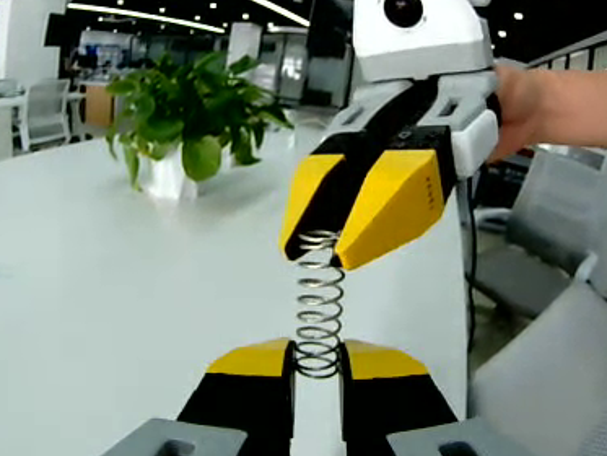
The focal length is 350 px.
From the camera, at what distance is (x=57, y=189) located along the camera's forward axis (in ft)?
2.01

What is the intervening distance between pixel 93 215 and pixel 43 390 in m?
0.39

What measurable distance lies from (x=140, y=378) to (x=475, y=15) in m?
0.38

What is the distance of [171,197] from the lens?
66.1 cm

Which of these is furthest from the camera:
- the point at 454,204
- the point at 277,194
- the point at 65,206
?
the point at 454,204

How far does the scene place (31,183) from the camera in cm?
61.6

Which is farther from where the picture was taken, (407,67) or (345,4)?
(345,4)

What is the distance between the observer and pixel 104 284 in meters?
0.39

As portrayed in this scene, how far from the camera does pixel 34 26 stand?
3398mm

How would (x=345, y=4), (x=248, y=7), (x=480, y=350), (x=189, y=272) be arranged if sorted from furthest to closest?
(x=248, y=7), (x=345, y=4), (x=480, y=350), (x=189, y=272)

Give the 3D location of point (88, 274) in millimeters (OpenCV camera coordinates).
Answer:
(-287, 69, 396)

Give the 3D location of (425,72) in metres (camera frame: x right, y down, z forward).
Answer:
(0.068, -0.085, 0.168)

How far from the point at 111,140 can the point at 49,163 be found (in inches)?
11.40

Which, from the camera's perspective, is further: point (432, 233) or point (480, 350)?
point (480, 350)

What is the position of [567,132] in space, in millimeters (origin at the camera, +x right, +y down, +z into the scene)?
(210, -70, 208)

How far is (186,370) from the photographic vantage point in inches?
11.80

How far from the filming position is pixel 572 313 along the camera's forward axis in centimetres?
23.4

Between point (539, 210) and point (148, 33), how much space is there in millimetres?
6485

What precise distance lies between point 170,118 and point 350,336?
1.498 ft

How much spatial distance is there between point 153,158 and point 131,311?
0.36 meters

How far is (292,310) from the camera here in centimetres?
41.4

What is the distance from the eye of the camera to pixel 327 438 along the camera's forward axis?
255mm

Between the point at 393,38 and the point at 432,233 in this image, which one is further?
the point at 432,233
